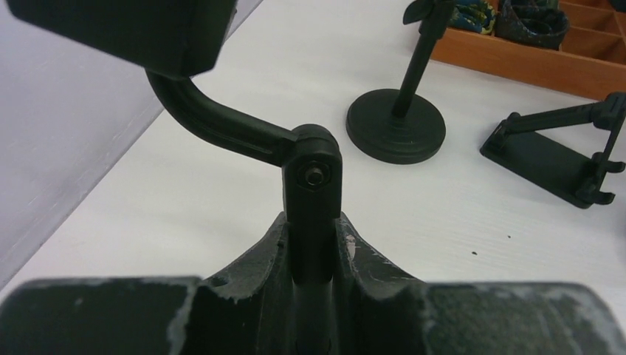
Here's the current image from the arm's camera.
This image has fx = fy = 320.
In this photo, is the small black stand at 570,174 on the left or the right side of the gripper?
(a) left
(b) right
b
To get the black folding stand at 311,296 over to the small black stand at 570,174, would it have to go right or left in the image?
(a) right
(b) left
a
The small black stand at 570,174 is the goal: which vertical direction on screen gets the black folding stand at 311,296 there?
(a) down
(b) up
b
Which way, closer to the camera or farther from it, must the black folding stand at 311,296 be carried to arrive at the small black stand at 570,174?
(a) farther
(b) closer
a
